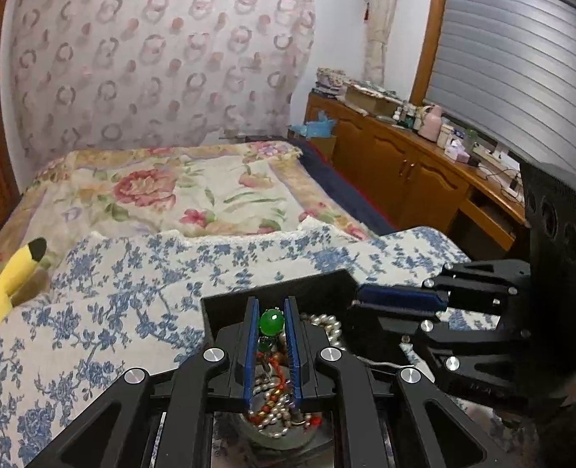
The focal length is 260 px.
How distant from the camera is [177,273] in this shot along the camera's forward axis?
535mm

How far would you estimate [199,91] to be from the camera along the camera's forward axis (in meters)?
1.593

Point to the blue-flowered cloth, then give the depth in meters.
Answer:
[112, 315], 0.194 meters

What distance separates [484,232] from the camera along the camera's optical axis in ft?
3.537

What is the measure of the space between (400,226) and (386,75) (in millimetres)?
1275

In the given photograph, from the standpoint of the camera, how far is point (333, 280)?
0.725 feet

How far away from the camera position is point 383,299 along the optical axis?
149 mm

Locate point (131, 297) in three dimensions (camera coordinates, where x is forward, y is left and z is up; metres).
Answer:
(0.214, 0.153, -0.061)

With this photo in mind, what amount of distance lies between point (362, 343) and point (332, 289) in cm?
5.6

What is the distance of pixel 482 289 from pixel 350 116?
1.800 metres

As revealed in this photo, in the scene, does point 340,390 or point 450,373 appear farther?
point 450,373

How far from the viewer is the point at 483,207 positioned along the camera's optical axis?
1.038 meters

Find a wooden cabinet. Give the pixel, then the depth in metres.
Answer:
(410, 174), 1.354 metres

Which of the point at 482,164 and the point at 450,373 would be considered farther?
the point at 482,164

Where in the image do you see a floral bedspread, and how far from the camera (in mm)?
(188,194), 867 mm

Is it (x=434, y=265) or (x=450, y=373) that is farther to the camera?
(x=434, y=265)

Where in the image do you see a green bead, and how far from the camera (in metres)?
(272, 322), 0.120 metres

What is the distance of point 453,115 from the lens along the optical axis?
1.402 m

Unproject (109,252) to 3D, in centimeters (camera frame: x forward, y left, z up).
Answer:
(48.8, 40.5, -3.9)

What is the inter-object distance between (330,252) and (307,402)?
266 millimetres

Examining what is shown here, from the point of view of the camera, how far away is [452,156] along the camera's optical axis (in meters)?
1.185
